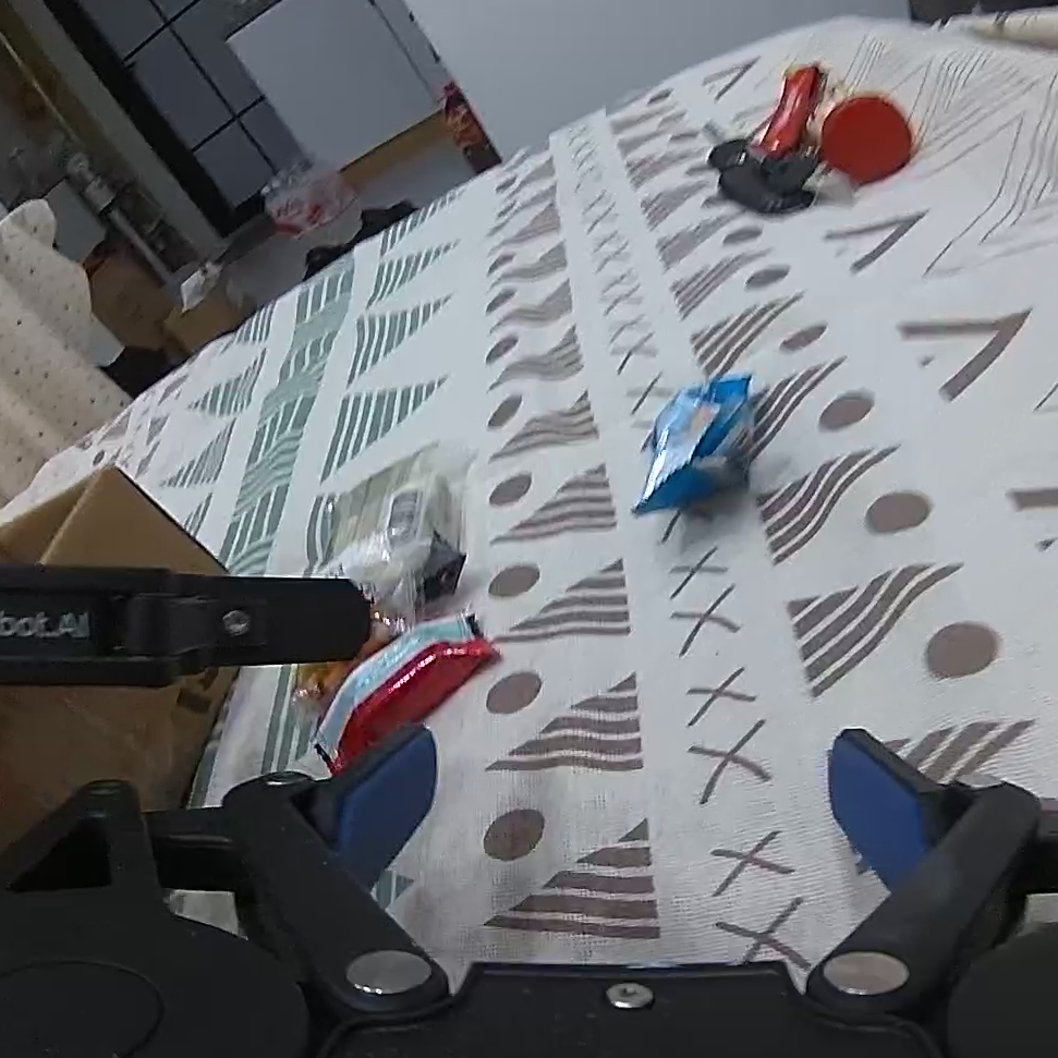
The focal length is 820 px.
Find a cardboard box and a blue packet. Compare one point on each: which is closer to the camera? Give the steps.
Cardboard box: pixel (130, 299), depth ≈ 191.2 cm
Blue packet: pixel (700, 441), depth ≈ 23.8 cm
Depths: 23.8 < 191.2
Answer: blue packet
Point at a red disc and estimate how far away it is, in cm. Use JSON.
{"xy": [868, 142], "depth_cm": 32.4}
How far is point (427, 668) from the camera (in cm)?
24.7
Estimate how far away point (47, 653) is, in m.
0.110
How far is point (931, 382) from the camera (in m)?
0.241
